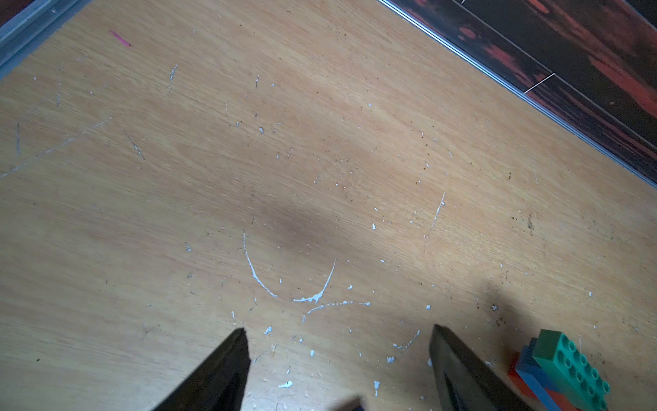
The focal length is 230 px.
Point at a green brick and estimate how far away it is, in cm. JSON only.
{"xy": [576, 377], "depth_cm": 21.5}
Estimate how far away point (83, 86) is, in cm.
21.7
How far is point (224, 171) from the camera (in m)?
0.238
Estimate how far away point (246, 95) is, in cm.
26.8
